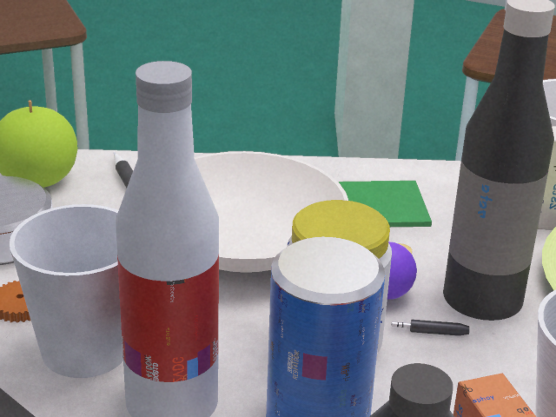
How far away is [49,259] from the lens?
2.369 feet

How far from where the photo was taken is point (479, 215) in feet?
2.42

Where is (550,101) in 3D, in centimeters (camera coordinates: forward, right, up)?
(94.0, 24.1, 9.5)

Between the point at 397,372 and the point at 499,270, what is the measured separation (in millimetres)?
253

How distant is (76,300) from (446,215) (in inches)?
14.26

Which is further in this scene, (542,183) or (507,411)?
(542,183)

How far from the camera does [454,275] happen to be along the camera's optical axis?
77.5 cm

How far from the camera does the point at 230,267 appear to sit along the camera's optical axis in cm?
77.9

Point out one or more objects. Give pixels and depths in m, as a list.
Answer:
- cup (72,300): 0.662 m
- can (323,329): 0.598 m

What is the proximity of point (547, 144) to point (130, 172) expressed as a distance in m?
0.37

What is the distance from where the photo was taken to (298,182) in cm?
88.8

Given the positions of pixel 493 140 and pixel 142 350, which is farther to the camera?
pixel 493 140

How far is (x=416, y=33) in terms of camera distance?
12.262 feet

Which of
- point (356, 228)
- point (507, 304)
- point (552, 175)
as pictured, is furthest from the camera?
point (552, 175)

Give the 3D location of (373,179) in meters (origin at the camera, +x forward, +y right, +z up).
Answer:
(0.948, 0.086, 0.026)

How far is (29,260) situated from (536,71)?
1.164ft

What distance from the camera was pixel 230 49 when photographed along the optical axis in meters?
3.56

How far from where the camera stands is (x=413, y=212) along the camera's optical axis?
2.928ft
